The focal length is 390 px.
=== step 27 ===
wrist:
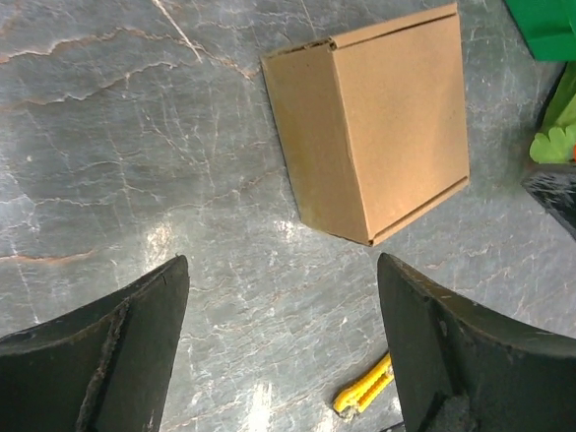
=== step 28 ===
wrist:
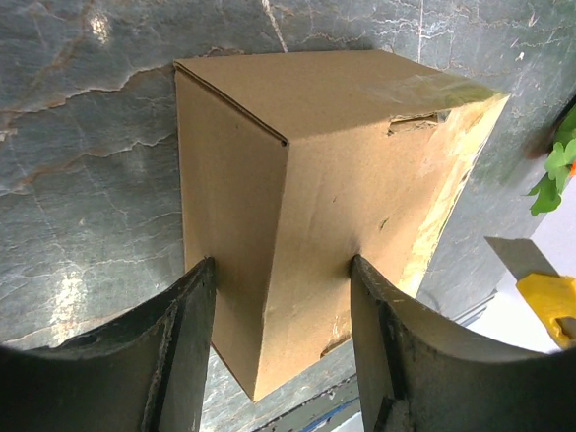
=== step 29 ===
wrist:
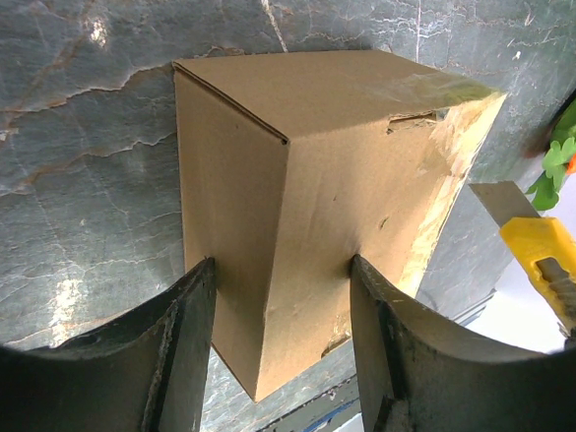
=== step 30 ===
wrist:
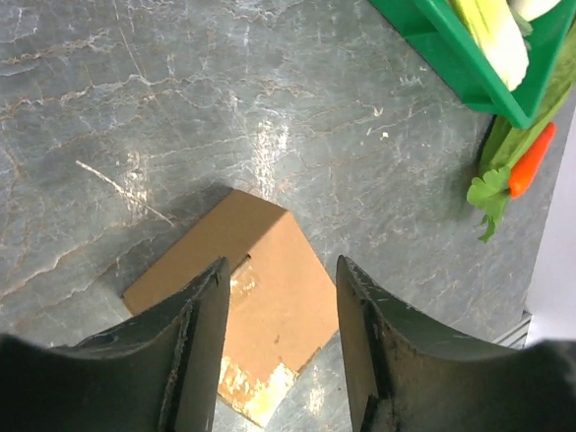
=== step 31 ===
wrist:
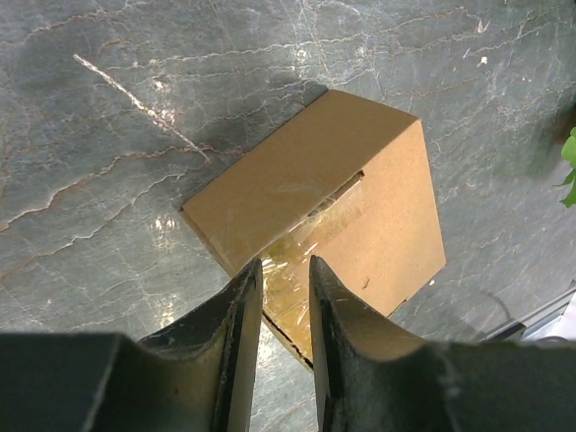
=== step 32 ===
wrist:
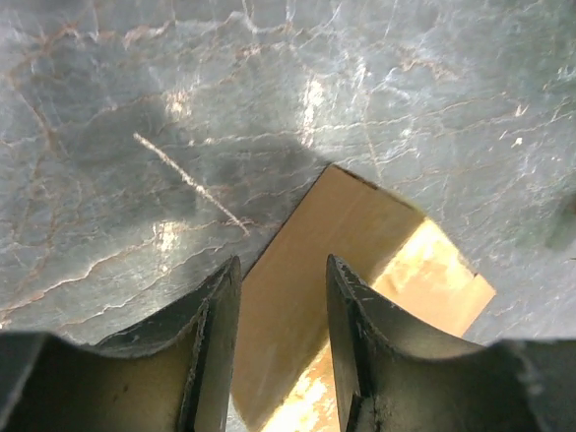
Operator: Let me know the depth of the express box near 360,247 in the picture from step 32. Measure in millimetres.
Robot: 160
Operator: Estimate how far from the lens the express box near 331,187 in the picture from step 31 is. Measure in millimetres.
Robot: 155
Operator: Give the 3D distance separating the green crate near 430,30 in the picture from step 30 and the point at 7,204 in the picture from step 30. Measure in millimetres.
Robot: 302
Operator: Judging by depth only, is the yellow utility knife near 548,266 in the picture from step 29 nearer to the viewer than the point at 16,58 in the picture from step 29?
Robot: Nope
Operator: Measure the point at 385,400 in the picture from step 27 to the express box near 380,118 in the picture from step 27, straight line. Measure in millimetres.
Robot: 282
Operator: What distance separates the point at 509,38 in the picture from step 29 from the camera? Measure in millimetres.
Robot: 255
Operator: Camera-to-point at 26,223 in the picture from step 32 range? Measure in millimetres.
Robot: 131
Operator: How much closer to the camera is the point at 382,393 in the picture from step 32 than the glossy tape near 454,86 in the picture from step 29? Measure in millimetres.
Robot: 74
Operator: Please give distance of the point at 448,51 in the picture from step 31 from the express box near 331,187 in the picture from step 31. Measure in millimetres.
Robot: 155
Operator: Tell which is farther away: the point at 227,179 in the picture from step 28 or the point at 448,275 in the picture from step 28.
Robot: point at 448,275 in the picture from step 28
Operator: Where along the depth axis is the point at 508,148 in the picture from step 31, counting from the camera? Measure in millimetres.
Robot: 343
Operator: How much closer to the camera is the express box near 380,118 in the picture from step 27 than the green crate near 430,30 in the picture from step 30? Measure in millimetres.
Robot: 91
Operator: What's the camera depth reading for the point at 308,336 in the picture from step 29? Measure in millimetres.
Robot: 147
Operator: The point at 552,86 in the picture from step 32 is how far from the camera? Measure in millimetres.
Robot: 262
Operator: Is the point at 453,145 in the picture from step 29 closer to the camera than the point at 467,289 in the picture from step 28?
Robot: Yep
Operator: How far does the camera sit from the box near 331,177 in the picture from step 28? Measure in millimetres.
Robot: 101
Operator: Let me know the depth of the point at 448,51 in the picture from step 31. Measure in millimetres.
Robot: 244
